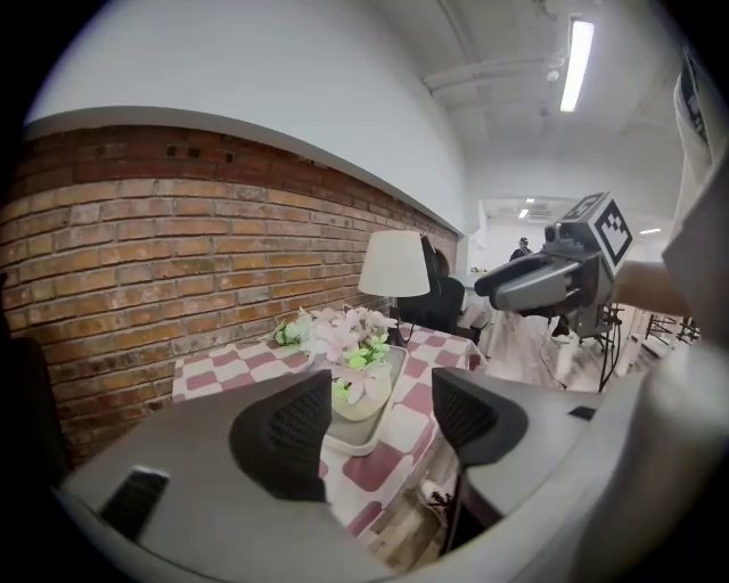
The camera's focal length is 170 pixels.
Input: I'm wondering how far the spot at pixel 353,223 is from the spot at pixel 337,301. [inches]
Output: 15.4
Input: Camera distance of the spot at pixel 338,133 (inches)?
Output: 19.9
Input: Is it more than 27 inches from the camera to the spot at pixel 240,236? True or false?
Output: false
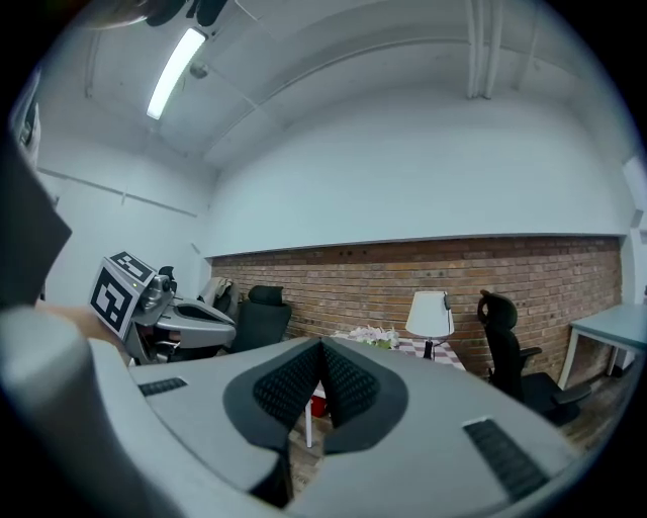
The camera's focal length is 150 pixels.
Input: I'm wondering how far the spot at pixel 197,238 is from the spot at pixel 324,183. [inches]
Output: 87.4
Input: Camera distance of the spot at pixel 197,238 (inches)?
Output: 80.4
Input: Is it more than 100 inches from the camera to the spot at pixel 324,183? True or false?
Output: false
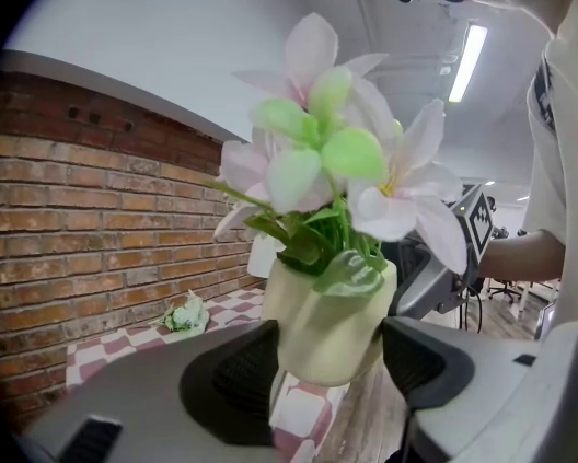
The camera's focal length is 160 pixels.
Input: I'm wondering how far the spot at pixel 193,250 is from the spot at pixel 300,327. [inches]
Output: 25.6
Input: Camera distance of the spot at pixel 353,330 (inches)?
Output: 2.7
Input: Is it more than 27 inches from the camera to the spot at pixel 255,319? True or false?
Output: false
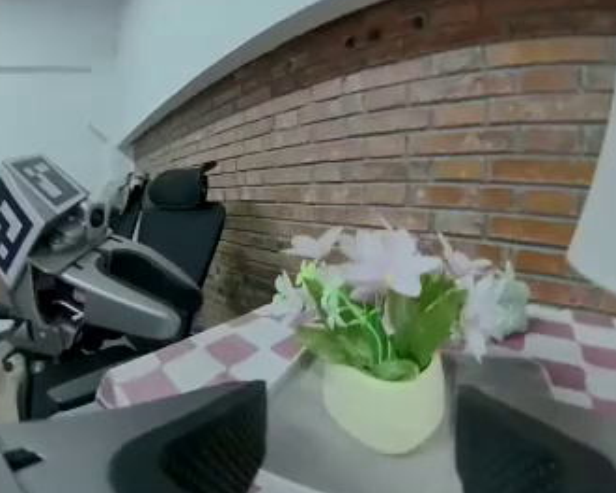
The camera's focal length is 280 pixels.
Input: I'm wondering how far the spot at pixel 531,32 is from the spot at pixel 549,159. [inches]
Output: 9.8
Input: Camera distance of the spot at pixel 224,165 (inches)?
Output: 44.2
Input: Is it more than 7.3 inches from the camera to the spot at pixel 549,159? True or false?
Output: true
